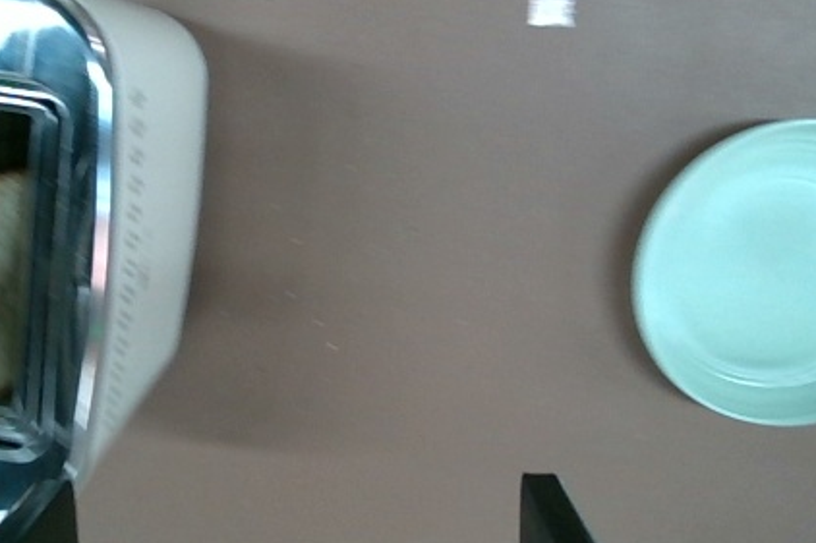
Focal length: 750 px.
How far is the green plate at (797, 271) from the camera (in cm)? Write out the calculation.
True size ≈ 19.9 cm
Edges: (797, 120), (797, 424)
Apparent size = 424 − 120 = 304 px
Distance = focal length × true size / apparent size = 750 × 19.9 / 304 = 49.1 cm
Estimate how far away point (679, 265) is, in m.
0.481
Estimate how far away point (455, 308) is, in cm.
50.2
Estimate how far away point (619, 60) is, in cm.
46.9
